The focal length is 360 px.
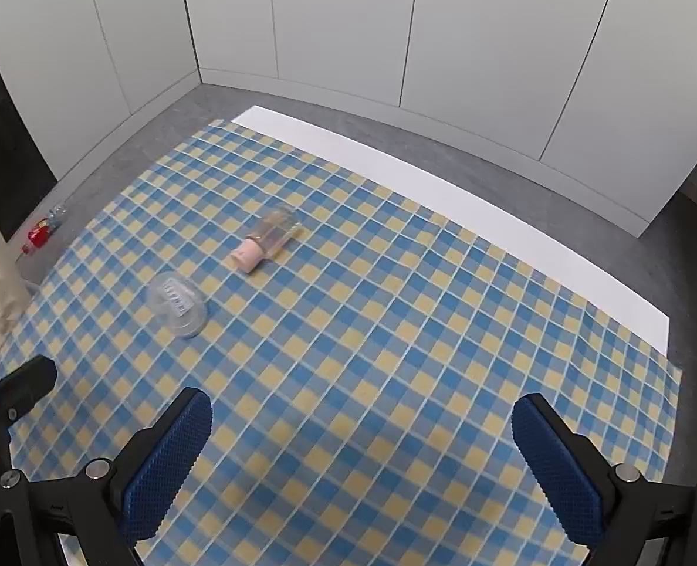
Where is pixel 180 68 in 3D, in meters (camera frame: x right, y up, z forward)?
(-0.683, 0.867, 1.162)

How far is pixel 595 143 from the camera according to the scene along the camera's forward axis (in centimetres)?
78.9

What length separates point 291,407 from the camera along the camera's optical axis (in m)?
0.227

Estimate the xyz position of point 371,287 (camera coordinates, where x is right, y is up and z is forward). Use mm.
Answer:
(18, -3, 275)

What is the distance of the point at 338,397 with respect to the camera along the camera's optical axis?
231 millimetres

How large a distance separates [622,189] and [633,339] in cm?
87.8

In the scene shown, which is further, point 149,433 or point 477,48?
point 477,48

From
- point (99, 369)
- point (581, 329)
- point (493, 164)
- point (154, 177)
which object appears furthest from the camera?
point (493, 164)

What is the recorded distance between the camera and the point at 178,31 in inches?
40.78

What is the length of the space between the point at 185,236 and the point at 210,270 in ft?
0.159

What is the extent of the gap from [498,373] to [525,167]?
96.7 centimetres

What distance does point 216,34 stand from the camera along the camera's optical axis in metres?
1.068

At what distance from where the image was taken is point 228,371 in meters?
0.238

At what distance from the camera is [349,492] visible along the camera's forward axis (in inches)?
7.82

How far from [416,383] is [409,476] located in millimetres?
64

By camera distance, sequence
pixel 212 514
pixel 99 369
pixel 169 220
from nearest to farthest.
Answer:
pixel 212 514
pixel 99 369
pixel 169 220

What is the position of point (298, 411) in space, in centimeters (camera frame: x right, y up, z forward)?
(-3.3, -8.4, 22.5)

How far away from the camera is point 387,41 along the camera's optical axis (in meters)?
0.868

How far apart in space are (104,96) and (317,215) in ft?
3.861

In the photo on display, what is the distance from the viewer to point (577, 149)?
83.8 centimetres

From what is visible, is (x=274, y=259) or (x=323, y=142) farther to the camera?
(x=323, y=142)

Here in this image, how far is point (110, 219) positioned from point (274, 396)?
0.254m
